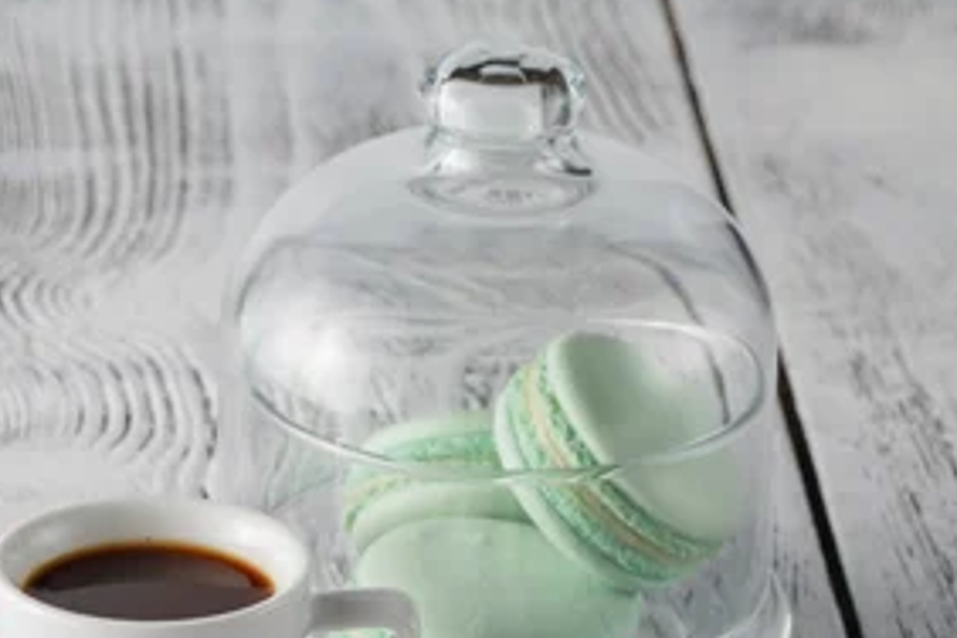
Seen from the camera, the glass dome lid lies at a depth of 85 centimetres.
